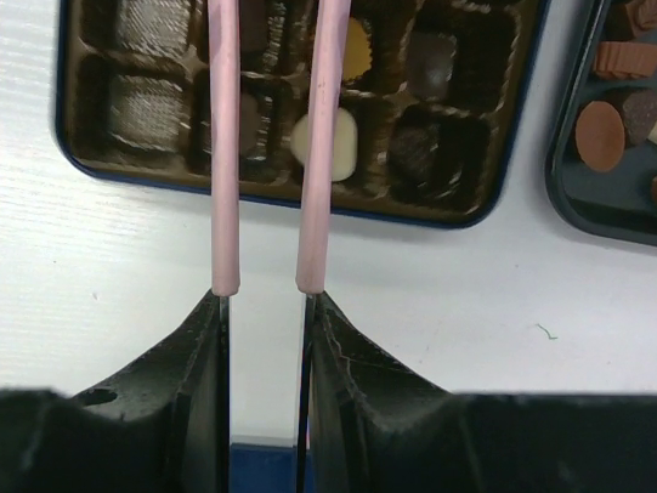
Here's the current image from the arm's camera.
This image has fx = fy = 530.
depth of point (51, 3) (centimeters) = 22
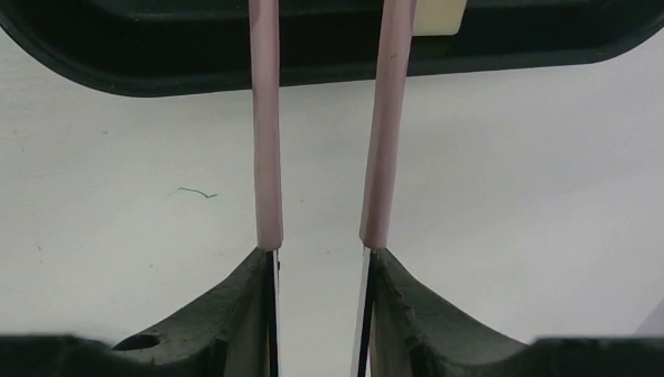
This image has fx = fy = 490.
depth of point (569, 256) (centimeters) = 35
